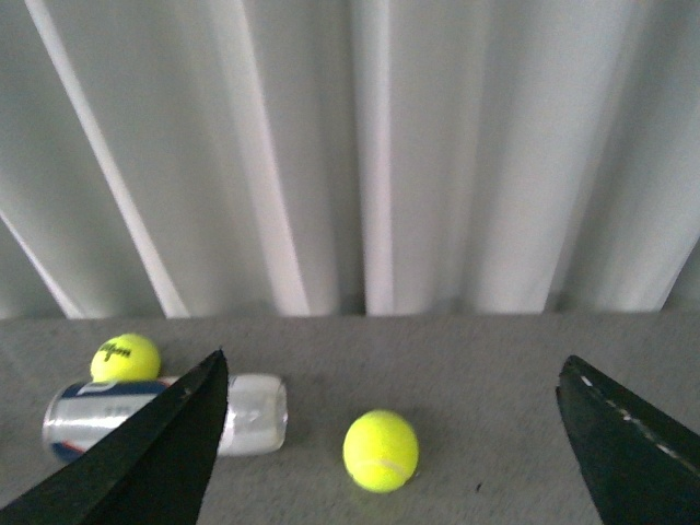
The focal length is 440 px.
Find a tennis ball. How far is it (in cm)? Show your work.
Location: (380, 447)
Endpoints: (343, 451), (418, 451)
Size in the image = 418 − 343 = 75 px
Real size ≈ 6.7 cm
Depth = focal length × real size ÷ size in the image = 440 × 6.7 ÷ 75 = 39.3 cm
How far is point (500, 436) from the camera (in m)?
0.445
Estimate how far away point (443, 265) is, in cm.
54.3
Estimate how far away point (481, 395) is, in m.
0.487
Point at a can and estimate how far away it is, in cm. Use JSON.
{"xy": [85, 410], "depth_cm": 38.2}
